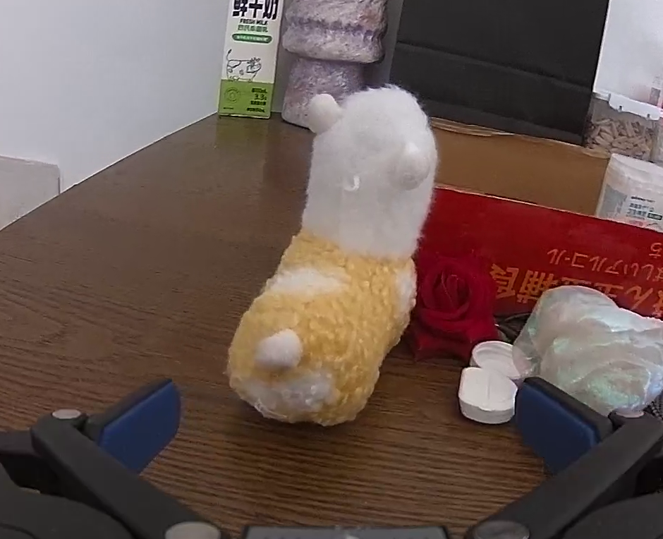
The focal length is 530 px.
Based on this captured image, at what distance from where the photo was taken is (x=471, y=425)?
20.9 cm

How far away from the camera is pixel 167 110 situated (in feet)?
2.576

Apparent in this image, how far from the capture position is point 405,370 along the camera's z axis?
0.784ft

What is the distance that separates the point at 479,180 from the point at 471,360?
0.920ft

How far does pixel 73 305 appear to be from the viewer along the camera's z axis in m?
0.246

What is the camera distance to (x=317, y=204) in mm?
203

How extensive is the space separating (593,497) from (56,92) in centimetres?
96.5

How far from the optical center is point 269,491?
16.9 cm

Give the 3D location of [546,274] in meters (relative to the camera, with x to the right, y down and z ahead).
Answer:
(0.117, 0.003, 0.272)

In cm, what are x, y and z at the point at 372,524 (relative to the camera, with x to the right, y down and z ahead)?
(1.3, 8.5, 16.1)

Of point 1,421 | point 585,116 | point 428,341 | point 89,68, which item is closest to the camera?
point 1,421

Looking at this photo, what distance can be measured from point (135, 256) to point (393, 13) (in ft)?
1.682

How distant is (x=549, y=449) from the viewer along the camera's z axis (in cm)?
11.0

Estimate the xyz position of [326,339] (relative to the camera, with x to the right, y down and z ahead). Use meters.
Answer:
(-0.002, 0.023, 0.169)

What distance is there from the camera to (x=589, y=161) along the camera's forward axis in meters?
0.455

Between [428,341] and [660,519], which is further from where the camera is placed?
[428,341]

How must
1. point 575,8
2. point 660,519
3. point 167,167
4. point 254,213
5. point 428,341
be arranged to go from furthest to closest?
point 575,8
point 167,167
point 254,213
point 428,341
point 660,519

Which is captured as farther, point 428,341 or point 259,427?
point 428,341

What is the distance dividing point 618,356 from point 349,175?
4.90 inches

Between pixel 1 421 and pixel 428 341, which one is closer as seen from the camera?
pixel 1 421

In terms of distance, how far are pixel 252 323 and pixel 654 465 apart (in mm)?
131

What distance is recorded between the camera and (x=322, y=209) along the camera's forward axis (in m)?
0.202
